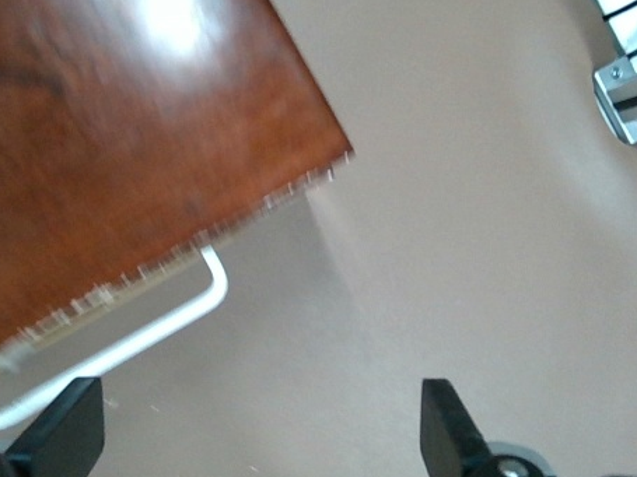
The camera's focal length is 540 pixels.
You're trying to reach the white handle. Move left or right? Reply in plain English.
Left!

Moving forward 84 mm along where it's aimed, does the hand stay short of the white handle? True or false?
true

